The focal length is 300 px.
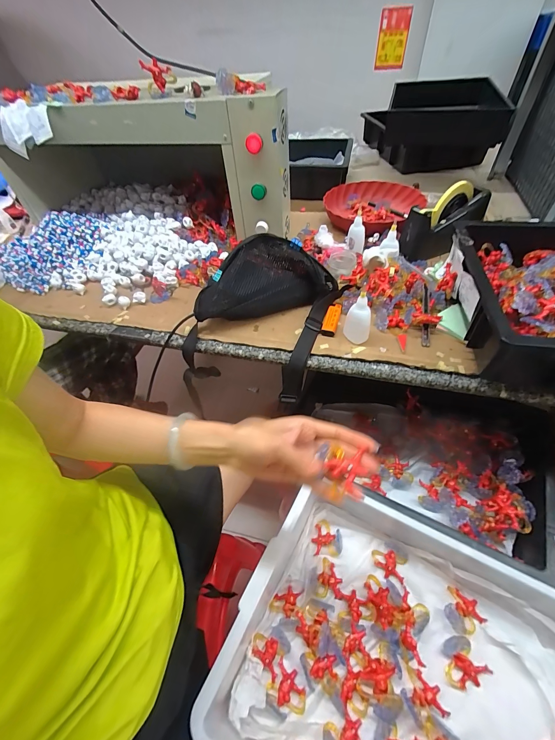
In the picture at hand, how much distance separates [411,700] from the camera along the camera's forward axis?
403 mm

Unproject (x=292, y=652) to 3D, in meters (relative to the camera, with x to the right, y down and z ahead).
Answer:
(0.023, 0.421, 0.449)

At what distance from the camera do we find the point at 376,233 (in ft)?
2.329

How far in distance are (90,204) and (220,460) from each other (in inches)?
39.10

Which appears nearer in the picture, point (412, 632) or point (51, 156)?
point (412, 632)

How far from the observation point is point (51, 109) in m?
0.607

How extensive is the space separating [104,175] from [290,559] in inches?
48.89

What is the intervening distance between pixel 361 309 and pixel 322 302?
0.095 metres

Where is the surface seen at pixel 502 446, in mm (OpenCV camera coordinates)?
(431, 146, 579)

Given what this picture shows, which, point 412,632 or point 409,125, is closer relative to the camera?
point 412,632

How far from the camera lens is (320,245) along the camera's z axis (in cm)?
68.1

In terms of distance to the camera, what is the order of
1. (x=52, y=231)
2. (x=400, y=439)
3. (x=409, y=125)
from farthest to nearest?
(x=409, y=125) → (x=52, y=231) → (x=400, y=439)

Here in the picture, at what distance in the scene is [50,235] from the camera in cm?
73.7

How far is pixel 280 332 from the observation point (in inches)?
20.96

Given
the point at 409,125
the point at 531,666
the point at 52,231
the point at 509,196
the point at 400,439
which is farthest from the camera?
the point at 409,125

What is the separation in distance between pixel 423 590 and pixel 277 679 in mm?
257

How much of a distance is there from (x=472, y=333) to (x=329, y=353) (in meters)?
0.210

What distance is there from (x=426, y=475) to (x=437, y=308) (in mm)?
326

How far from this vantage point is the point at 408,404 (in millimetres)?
683

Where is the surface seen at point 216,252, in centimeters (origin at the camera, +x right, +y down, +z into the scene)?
(-14.2, -27.7, 71.1)

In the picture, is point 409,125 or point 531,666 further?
point 409,125

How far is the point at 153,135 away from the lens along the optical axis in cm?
58.9

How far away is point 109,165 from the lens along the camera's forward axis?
977 millimetres
